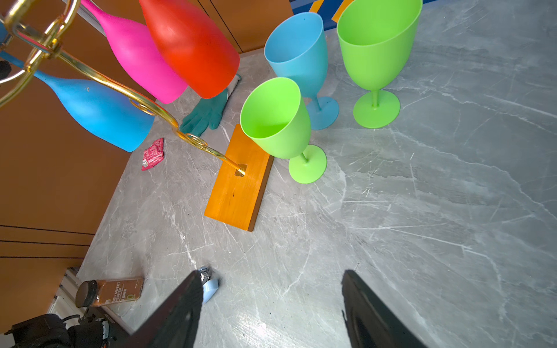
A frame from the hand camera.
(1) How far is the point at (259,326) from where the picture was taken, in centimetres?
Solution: 31.2
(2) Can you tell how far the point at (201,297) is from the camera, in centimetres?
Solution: 9.4
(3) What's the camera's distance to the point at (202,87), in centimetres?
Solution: 25.7
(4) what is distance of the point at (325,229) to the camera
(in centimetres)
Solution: 31.8
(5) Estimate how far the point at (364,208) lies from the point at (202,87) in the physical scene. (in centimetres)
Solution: 28.7
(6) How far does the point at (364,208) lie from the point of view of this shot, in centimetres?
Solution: 30.4
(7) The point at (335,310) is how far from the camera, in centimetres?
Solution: 27.5
